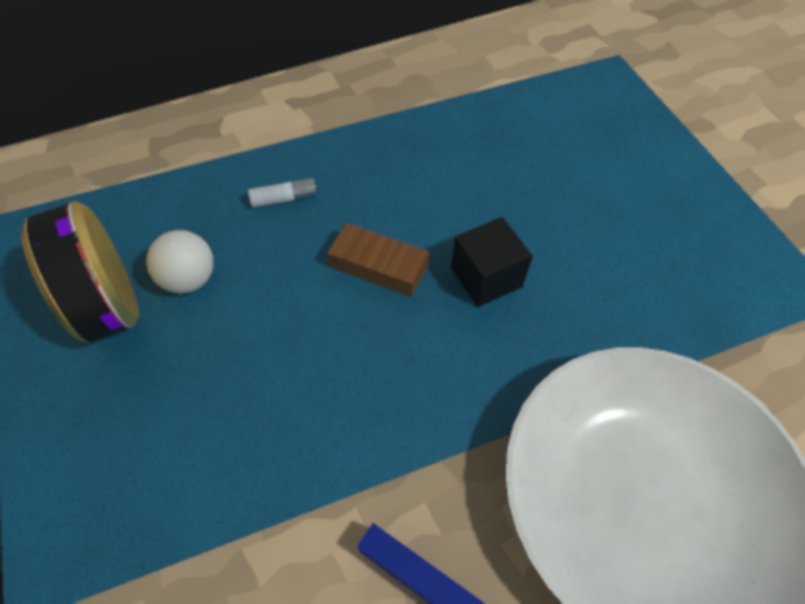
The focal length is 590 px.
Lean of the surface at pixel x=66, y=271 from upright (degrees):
53
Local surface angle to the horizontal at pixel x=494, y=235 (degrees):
0
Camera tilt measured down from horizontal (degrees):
58
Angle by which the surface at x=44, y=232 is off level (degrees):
2
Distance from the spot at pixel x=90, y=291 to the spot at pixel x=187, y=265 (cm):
6
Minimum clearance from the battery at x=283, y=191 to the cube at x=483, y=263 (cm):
12
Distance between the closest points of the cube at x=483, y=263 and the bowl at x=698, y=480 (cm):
7
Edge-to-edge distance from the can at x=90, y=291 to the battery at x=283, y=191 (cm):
10
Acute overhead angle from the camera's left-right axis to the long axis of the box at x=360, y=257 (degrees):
24
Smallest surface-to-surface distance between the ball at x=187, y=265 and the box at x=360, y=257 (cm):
8
